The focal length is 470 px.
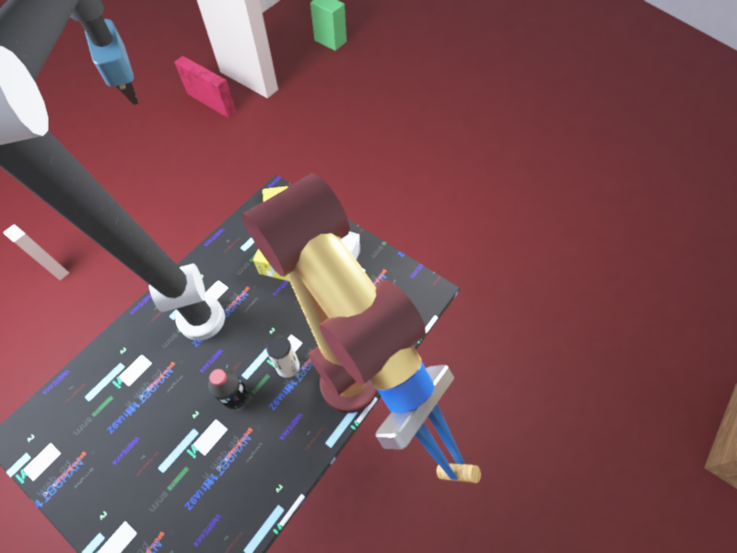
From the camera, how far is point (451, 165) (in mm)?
2419

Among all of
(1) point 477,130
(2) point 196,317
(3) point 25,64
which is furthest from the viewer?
(1) point 477,130

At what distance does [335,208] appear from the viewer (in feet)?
2.019

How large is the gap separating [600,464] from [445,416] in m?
0.573

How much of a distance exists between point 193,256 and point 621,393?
164.1 centimetres

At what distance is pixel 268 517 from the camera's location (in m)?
0.948

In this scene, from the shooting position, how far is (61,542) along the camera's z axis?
1.604 m

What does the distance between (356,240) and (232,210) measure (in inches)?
50.93

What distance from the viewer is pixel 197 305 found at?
41.49 inches

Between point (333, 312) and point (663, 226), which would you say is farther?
point (663, 226)

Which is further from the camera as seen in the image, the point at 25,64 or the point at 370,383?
the point at 370,383

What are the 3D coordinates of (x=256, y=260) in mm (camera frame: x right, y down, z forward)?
(-276, -40, 1165)

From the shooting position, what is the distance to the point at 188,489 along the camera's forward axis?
974 millimetres

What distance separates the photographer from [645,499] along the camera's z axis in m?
1.653

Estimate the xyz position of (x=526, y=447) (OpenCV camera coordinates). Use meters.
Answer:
(0.583, 0.631, 1.741)

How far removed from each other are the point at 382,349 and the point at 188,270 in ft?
1.840

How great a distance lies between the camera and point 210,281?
1.216 meters

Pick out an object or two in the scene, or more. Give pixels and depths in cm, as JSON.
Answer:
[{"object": "bottle", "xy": [228, 388], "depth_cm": 96.6}, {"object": "can", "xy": [283, 356], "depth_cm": 97.6}, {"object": "cylinder", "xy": [462, 473], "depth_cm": 67.9}]
